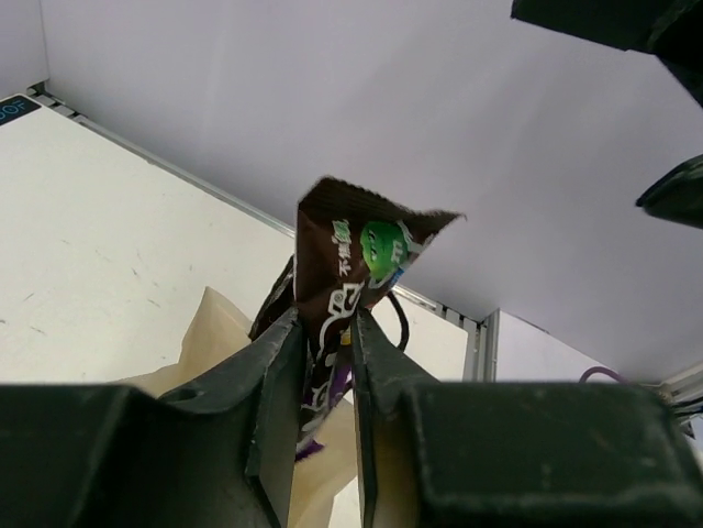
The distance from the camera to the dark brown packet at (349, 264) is 12.4 centimeters.
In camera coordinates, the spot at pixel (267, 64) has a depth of 51.0 centimeters.
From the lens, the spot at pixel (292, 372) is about 11.2 centimeters away.
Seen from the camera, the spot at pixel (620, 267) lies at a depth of 55.1 centimeters.
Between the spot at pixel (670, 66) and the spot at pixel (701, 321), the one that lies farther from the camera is the spot at pixel (701, 321).
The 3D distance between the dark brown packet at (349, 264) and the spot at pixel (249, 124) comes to 49.7 centimeters.
